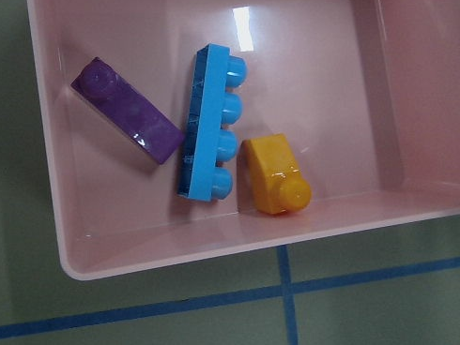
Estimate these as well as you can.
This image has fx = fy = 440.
[request] What does the purple block measure across in cm? Use a full sentence.
[reply] The purple block has a width of 3.0 cm.
[request] real length of the purple block in cm? Use a full sentence.
[reply] Measured end to end, the purple block is approximately 9.7 cm.
